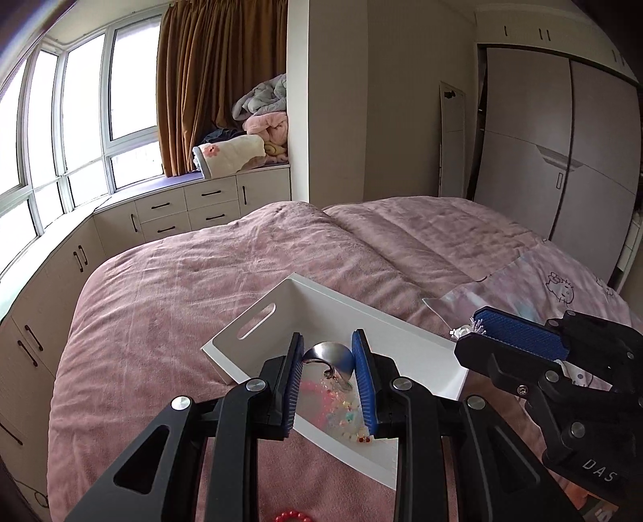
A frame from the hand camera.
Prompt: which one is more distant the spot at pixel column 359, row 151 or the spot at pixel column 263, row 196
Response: spot at pixel column 263, row 196

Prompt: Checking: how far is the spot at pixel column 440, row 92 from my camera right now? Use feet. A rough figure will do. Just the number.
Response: 5

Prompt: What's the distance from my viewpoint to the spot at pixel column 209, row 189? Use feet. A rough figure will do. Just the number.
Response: 5

